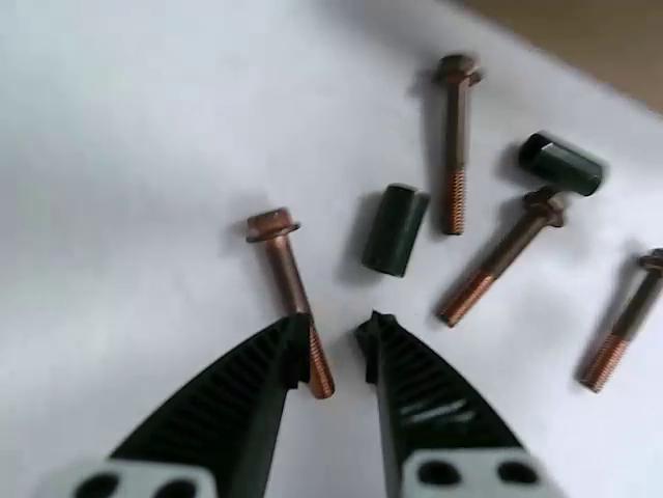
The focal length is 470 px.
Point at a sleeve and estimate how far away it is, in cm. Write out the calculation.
Pixel: (396, 229)
Edges: (380, 272), (410, 186)
Apparent size = sqrt((410 - 380)^2 + (272 - 186)^2) = 91 px
Actual size: about 3.5 cm
Distance = focal length * actual size / apparent size = 470 * 3.5 / 91 = 18.1 cm
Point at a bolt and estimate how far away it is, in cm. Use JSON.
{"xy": [290, 297], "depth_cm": 17.3}
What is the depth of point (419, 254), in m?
0.197
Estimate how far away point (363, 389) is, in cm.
18.9
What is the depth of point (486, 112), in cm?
20.7
